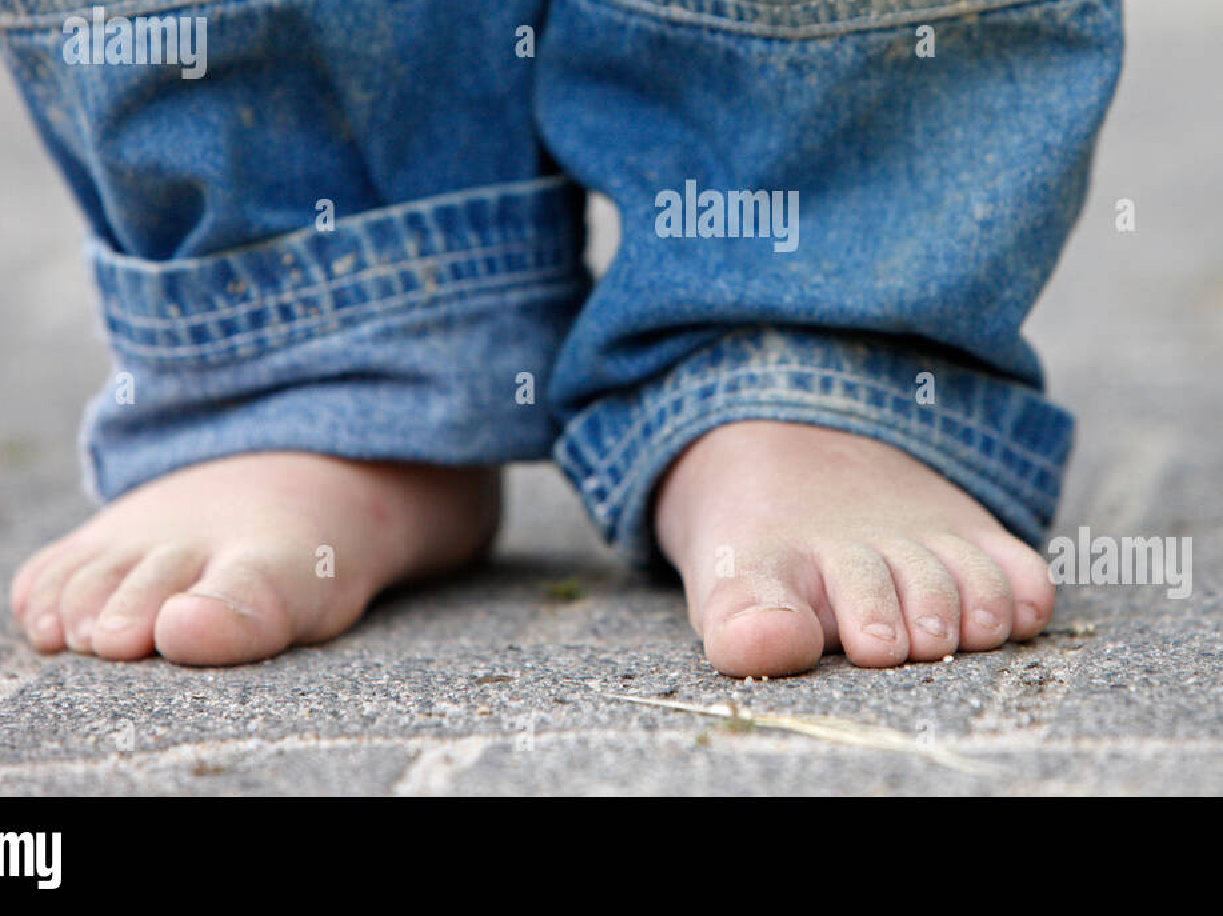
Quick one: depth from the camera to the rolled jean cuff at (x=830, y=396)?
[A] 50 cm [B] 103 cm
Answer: A
